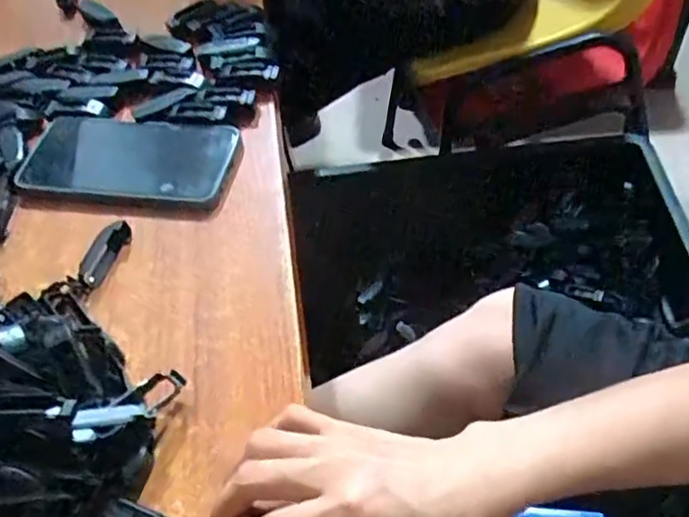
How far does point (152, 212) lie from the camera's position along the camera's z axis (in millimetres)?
452

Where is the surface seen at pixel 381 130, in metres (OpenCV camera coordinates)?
(0.076, -0.257, 1.243)

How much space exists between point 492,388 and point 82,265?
0.952ft

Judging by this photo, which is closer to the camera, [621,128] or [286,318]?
[286,318]

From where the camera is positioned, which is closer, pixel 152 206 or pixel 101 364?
pixel 101 364

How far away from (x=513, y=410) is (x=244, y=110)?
0.994 feet

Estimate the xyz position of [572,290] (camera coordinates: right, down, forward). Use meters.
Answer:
(0.281, 0.040, 0.756)

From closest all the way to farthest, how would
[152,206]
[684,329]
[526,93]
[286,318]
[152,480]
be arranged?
[152,480] → [286,318] → [152,206] → [684,329] → [526,93]

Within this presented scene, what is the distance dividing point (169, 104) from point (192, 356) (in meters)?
0.23

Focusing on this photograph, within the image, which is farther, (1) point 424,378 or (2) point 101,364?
(1) point 424,378

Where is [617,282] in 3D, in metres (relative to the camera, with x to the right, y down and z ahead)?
(0.341, 0.030, 0.763)

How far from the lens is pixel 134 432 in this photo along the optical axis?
1.094 ft

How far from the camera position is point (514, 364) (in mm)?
415

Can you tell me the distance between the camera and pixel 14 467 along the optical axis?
0.30 meters

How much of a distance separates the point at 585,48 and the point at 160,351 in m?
0.67

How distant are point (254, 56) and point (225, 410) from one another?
0.31 metres

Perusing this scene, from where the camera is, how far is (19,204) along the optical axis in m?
0.47

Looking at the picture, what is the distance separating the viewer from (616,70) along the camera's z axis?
81.1cm

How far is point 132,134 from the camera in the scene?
1.616 feet

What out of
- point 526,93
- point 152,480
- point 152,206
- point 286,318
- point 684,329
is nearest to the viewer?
point 152,480

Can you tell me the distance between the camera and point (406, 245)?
87.2 cm

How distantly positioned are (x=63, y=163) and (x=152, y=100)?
3.38 inches

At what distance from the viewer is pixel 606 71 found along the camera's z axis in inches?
31.91
